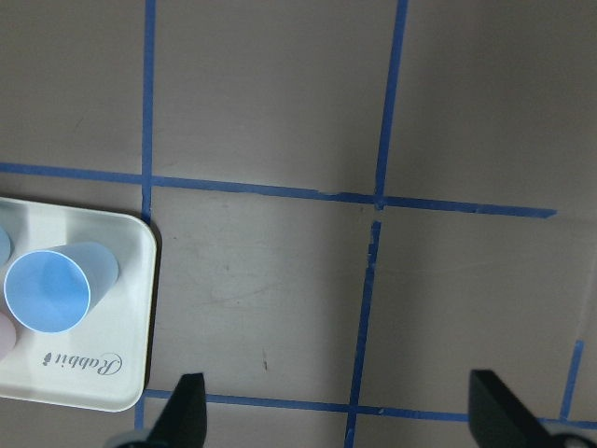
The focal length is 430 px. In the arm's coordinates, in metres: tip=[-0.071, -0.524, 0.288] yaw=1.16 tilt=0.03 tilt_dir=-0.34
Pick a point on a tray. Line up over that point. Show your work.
Tray: pixel (90, 366)
Where the gripper would land: (314, 240)
Gap right in the picture ≈ -0.251 m
Gap up in the picture ≈ -0.138 m
Picture right, in the arm's axes = (cos(yaw), sin(yaw)) = (cos(1.16), sin(1.16)) = (0.399, 0.917)
Picture up, in the arm's axes = (-sin(yaw), cos(yaw)) = (-0.917, 0.399)
Move = gap right × picture right + gap up × picture up = -0.251 × (0.399, 0.917) + (-0.138) × (-0.917, 0.399) = (0.026, -0.285) m
Goal = tip + move = (-0.071, -0.524) + (0.026, -0.285) = (-0.045, -0.809) m
Distance to move = √(0.026² + (-0.285)²) = 0.286 m
Lined up already (within 0.02 m)? 0.286 ≥ 0.02, so no
